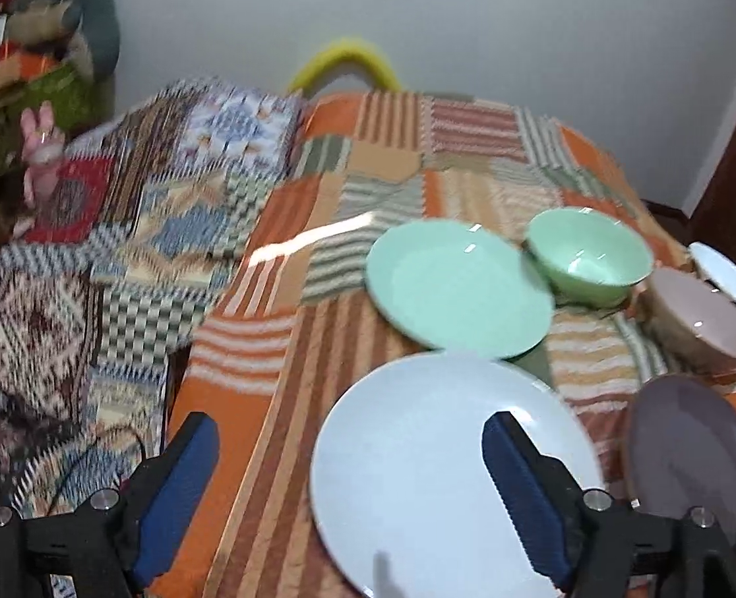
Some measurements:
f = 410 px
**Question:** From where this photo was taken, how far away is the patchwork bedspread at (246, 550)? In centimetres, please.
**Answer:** 20.4 centimetres

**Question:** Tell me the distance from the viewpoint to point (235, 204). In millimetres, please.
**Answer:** 560 millimetres

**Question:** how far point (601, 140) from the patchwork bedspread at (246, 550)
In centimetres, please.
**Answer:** 211.4 centimetres

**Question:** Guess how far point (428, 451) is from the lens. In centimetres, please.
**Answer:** 25.0 centimetres

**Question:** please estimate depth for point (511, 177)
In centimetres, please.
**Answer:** 60.5 centimetres

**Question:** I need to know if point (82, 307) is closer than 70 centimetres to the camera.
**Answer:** Yes

